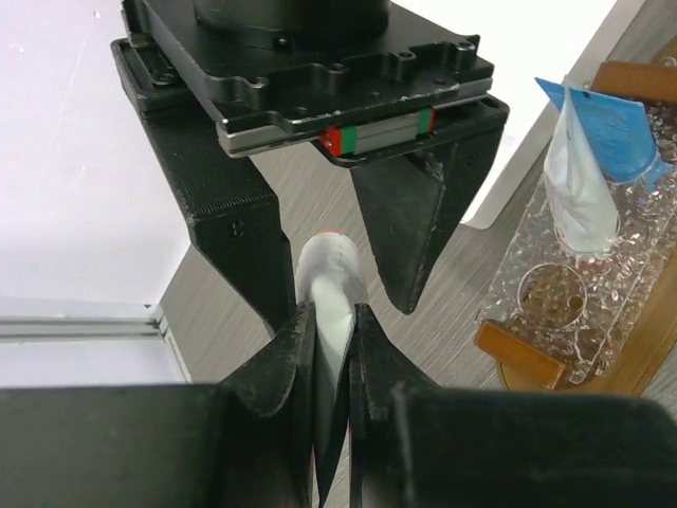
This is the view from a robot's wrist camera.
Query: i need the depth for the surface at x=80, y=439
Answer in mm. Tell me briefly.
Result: That's 32 mm.
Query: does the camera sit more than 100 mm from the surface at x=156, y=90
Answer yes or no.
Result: Yes.
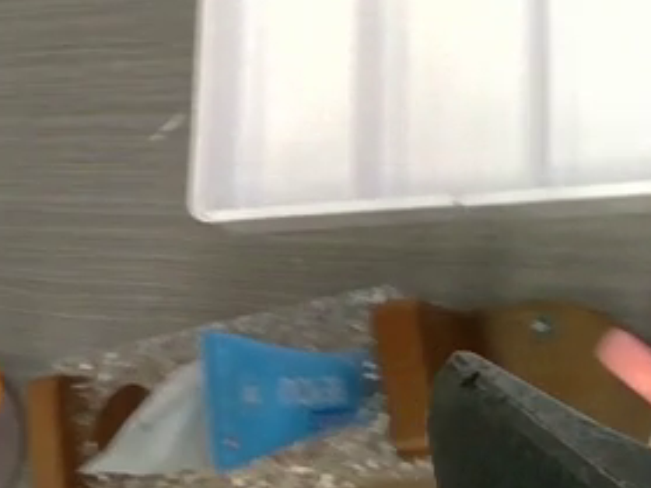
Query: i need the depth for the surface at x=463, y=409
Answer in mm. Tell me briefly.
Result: That's 137 mm.
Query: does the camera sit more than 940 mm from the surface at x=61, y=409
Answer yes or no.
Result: No.
